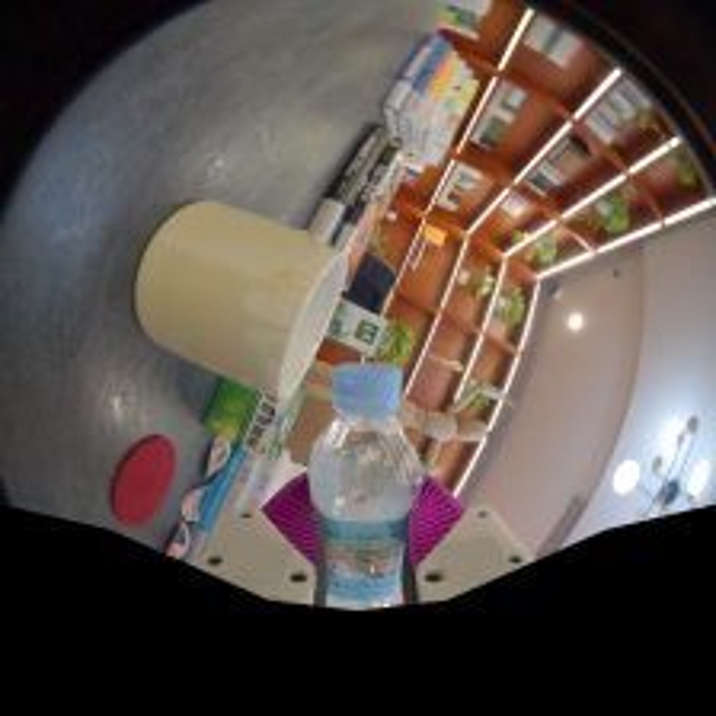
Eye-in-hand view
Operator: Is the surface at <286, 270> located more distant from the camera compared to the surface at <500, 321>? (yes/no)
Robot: No
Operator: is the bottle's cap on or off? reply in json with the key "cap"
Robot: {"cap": "on"}
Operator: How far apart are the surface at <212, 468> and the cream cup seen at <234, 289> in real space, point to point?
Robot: About 27.9 centimeters
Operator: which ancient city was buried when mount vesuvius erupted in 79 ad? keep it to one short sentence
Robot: pompeii was buried by the eruption, along with nearby towns like herculaneum.
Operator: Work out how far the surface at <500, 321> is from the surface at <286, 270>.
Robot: About 256.8 centimeters
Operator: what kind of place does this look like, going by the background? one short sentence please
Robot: it's an indoor room with a big lit wooden shelving unit holding books and plants.
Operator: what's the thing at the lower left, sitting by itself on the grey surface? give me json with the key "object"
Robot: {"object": "red round disc"}
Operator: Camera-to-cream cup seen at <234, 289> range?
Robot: About 9.7 centimeters
